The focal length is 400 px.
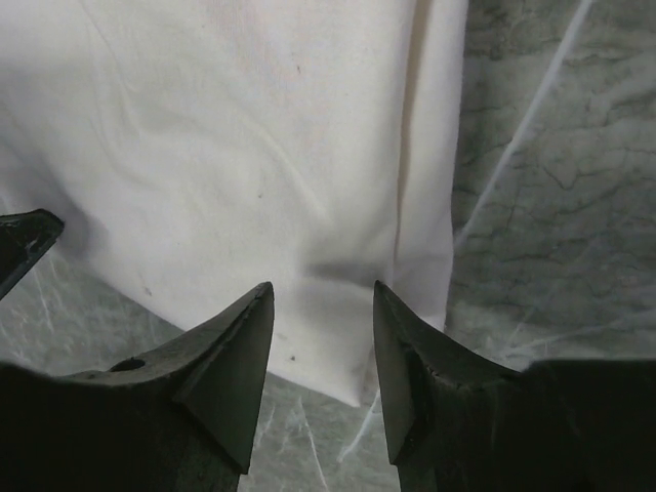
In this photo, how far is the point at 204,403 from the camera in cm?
7.6

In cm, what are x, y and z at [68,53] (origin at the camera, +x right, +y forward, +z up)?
(-10.9, 16.2, 7.7)

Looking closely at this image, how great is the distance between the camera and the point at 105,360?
1.099ft

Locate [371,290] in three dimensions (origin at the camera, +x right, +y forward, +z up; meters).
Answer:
(0.013, 0.147, -0.017)

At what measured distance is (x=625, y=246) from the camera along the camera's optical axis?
0.117 meters

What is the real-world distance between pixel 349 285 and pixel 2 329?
1.541 feet

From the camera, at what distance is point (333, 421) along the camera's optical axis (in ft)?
0.728

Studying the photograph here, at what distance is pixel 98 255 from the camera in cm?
20.9

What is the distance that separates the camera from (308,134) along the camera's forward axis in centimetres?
12.4

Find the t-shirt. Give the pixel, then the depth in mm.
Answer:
(256, 154), 138 mm

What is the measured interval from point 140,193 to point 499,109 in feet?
0.488

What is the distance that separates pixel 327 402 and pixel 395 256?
0.118 metres

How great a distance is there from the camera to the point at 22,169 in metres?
0.213

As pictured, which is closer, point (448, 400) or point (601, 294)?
point (448, 400)

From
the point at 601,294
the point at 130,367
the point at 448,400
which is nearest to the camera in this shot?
the point at 448,400

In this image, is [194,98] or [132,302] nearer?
[194,98]

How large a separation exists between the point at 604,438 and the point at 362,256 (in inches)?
4.35

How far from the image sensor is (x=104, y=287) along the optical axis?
280 millimetres
